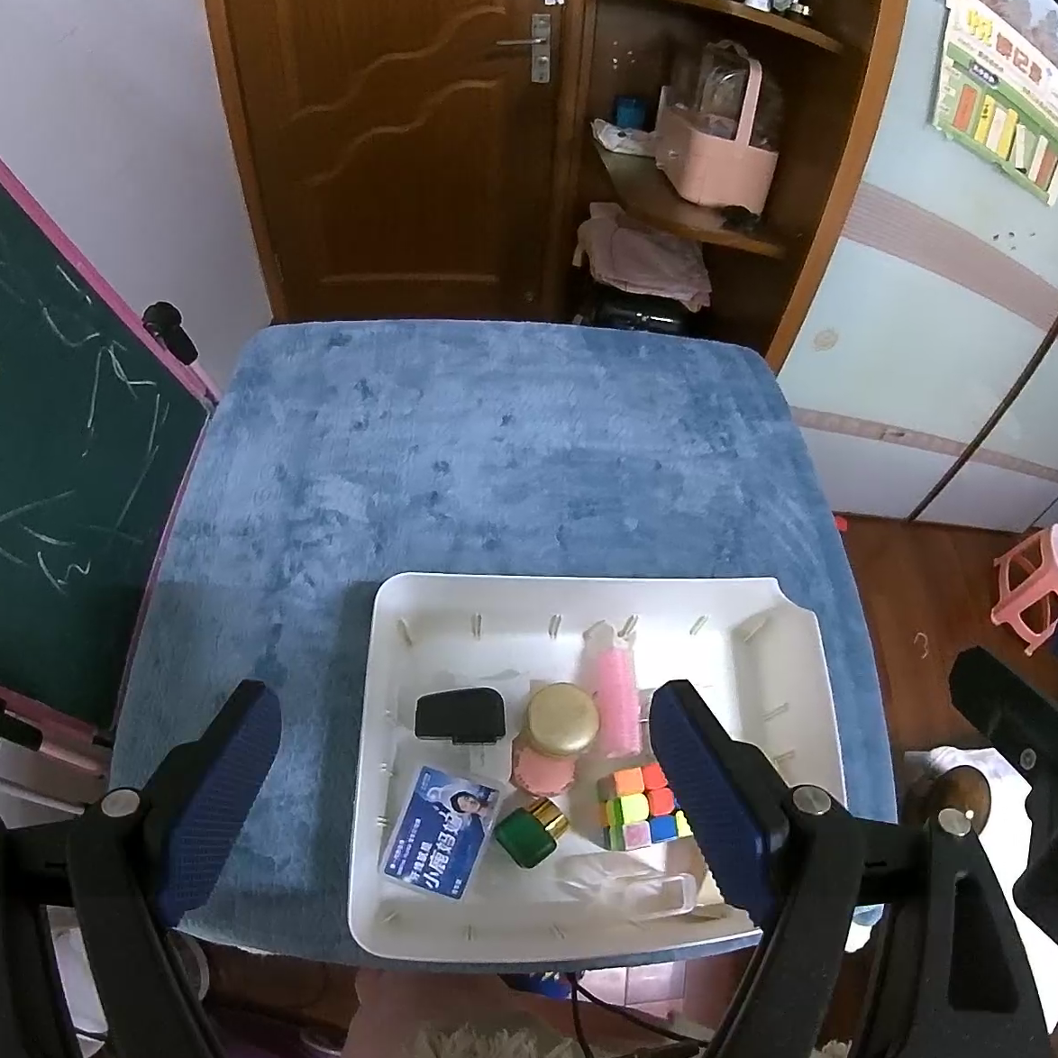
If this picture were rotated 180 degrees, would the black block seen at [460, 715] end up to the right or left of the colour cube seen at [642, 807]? right
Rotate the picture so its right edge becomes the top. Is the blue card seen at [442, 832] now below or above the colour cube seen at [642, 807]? below
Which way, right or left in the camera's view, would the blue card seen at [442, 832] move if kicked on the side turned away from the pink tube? right
